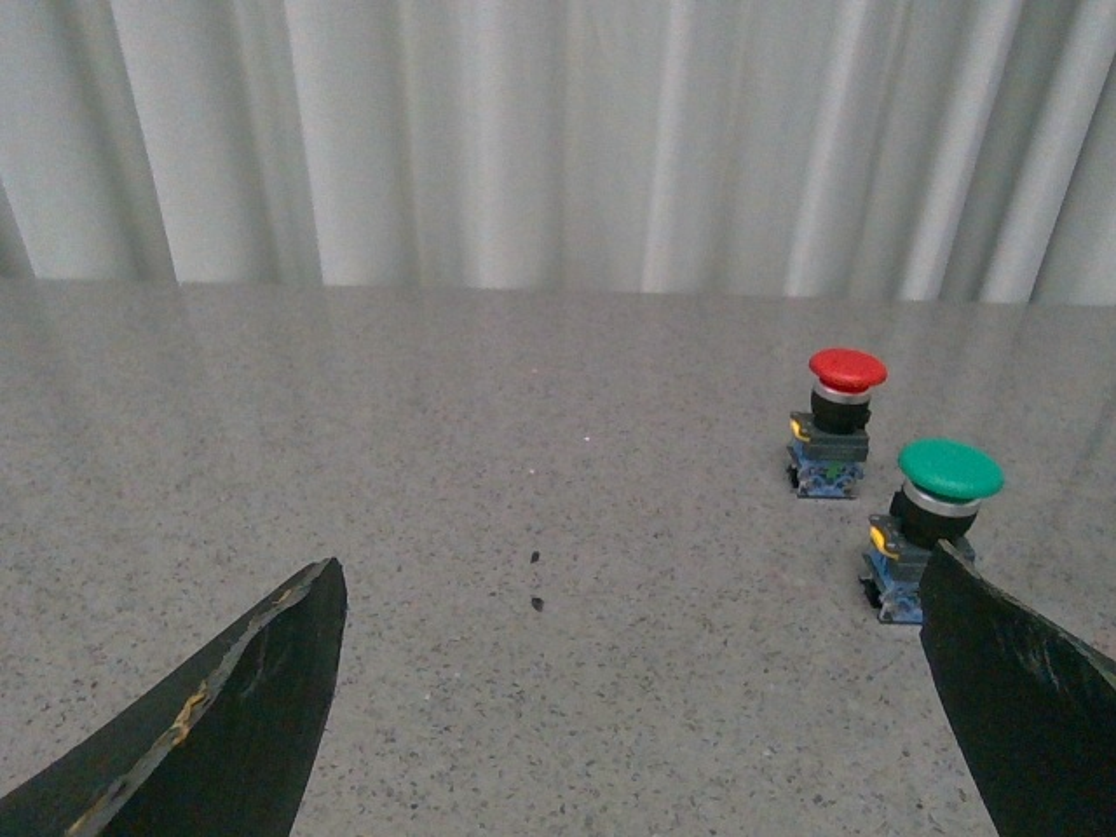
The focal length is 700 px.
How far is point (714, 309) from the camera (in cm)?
66.4
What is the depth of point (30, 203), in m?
0.660
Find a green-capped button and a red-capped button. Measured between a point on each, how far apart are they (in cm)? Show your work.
Green-capped button: at (947, 469), depth: about 27.3 cm
Red-capped button: at (846, 370), depth: about 35.2 cm
Difference in the image plane: about 4.6 cm
Depth difference = 35.2 - 27.3 = 7.9 cm
Straight-line distance = sqrt(difference in the image plane^2 + depth difference^2) = sqrt(4.6^2 + 7.9^2) = 9.1 cm
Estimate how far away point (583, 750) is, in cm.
24.4
